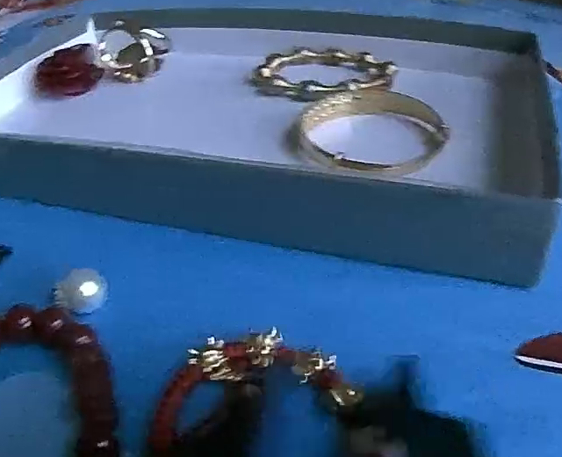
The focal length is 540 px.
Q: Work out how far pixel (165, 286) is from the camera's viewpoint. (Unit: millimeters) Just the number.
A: 168
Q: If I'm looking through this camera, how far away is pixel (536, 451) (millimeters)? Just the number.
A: 111
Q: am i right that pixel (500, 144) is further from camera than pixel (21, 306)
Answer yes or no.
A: Yes
